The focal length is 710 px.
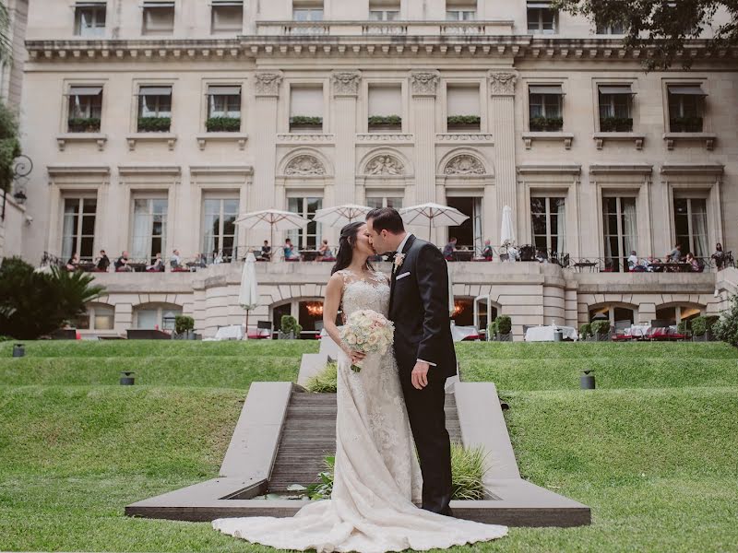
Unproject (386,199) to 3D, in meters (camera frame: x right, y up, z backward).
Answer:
(0.68, 3.09, -28.52)

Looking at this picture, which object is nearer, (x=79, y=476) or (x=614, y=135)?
(x=79, y=476)

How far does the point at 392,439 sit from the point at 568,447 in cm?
475

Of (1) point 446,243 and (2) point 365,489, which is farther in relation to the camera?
(1) point 446,243

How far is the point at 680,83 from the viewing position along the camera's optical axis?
2913 centimetres

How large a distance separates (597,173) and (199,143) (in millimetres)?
15992

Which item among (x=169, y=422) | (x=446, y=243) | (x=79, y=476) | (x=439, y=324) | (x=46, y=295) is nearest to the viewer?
(x=439, y=324)

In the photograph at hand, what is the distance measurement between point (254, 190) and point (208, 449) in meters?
19.9

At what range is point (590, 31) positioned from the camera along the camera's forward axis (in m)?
28.8

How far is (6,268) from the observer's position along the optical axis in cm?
1923

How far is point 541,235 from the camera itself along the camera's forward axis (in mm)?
28551

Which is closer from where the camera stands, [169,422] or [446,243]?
[169,422]

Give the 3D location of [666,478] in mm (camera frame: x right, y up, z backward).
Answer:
(3352, -2281, -8018)

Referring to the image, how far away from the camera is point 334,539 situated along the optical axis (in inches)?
183

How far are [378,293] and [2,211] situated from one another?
24.8 meters

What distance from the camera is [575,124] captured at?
1136 inches

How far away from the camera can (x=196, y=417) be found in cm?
1015

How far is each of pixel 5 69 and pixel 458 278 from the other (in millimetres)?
20999

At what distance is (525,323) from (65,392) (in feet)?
53.4

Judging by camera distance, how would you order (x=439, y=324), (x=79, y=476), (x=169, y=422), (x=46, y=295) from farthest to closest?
(x=46, y=295) > (x=169, y=422) > (x=79, y=476) > (x=439, y=324)

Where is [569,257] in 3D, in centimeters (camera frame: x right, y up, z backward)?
(781, 74, -2769)

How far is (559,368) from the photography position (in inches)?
542

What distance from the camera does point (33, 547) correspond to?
181 inches
